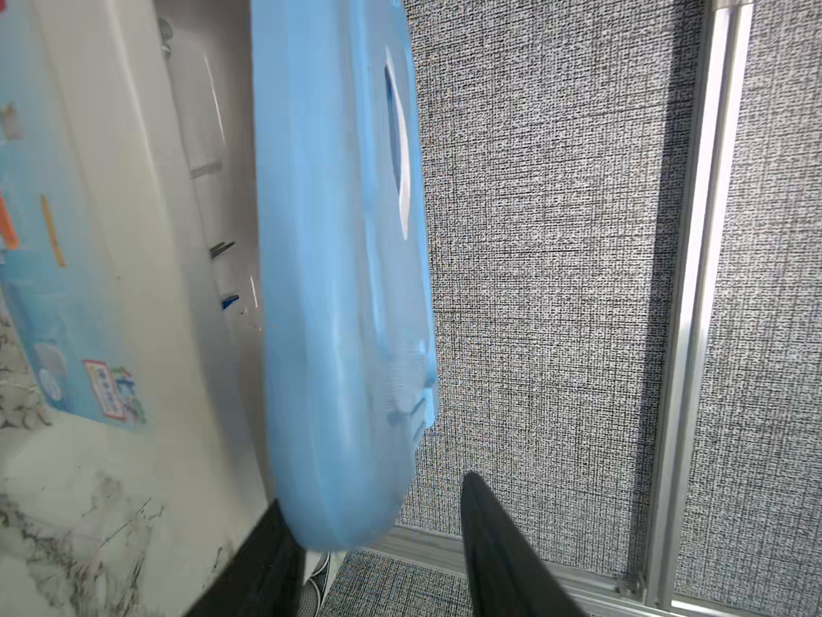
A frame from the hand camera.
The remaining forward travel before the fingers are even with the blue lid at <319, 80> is 3.1cm.
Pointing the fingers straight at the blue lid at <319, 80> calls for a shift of 1.5cm left and 9.3cm up.
